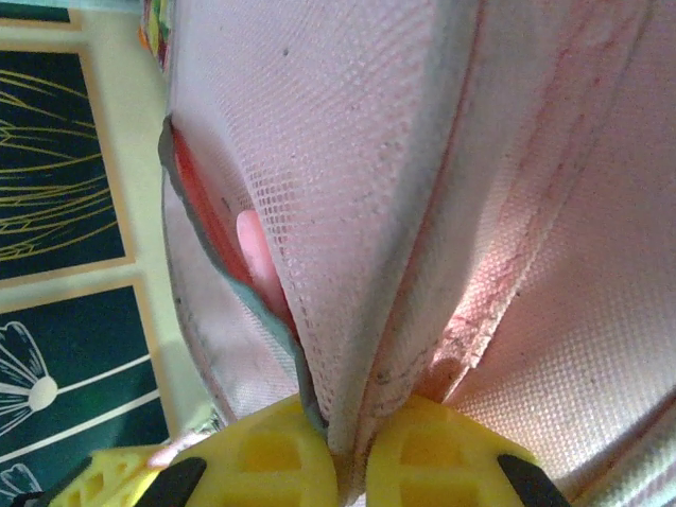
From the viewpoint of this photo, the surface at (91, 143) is 60.4 centimetres away.
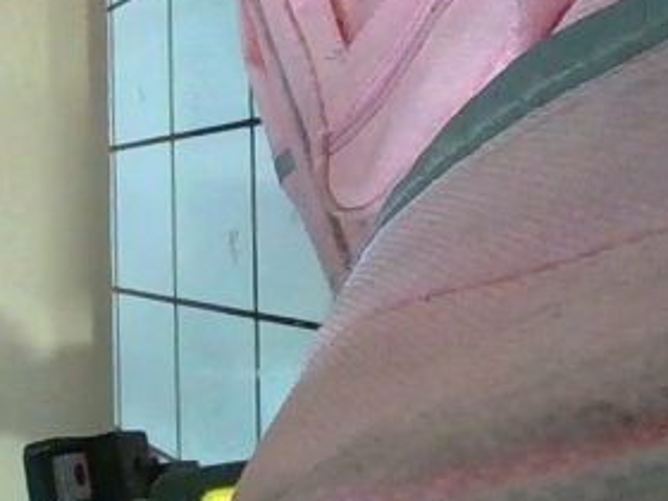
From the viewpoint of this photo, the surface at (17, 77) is 69.9 centimetres away.
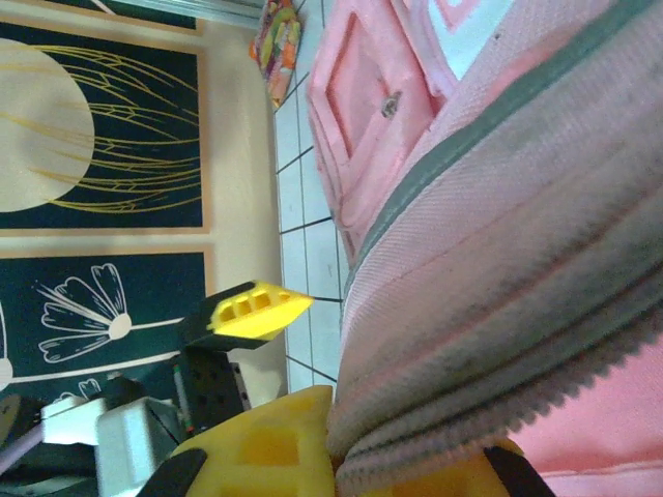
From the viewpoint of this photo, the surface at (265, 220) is 74.0 centimetres away.
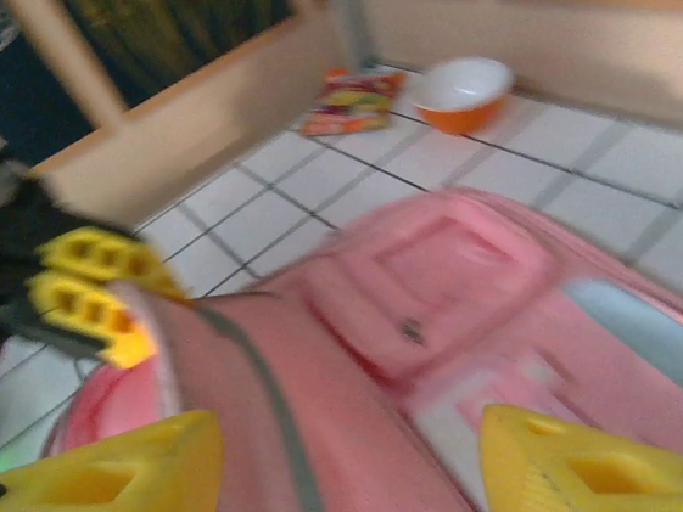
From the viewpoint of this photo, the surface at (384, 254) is 36.4 centimetres away.
